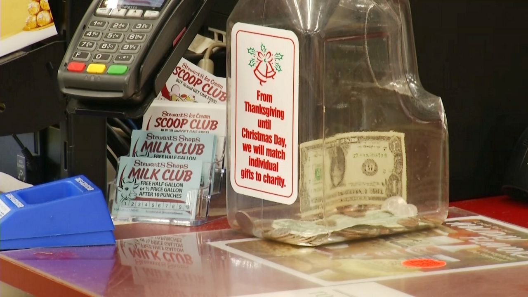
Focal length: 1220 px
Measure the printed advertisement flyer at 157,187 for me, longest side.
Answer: 0.1 m.
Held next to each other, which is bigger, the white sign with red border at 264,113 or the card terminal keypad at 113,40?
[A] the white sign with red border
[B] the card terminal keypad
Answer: [A] the white sign with red border
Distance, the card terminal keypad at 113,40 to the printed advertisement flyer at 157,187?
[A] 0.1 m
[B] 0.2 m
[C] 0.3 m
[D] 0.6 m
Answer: [B] 0.2 m
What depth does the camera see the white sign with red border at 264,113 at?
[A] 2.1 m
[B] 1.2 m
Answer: [B] 1.2 m
